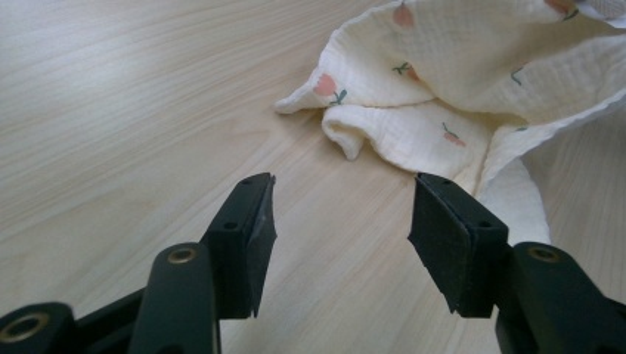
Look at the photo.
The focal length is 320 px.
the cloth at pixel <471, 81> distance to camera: 0.238 metres.
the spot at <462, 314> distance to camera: 0.077 metres.
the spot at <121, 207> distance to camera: 0.159 metres.
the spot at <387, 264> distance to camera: 0.173 metres.
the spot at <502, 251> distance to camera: 0.071 metres.
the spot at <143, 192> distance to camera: 0.166 metres.
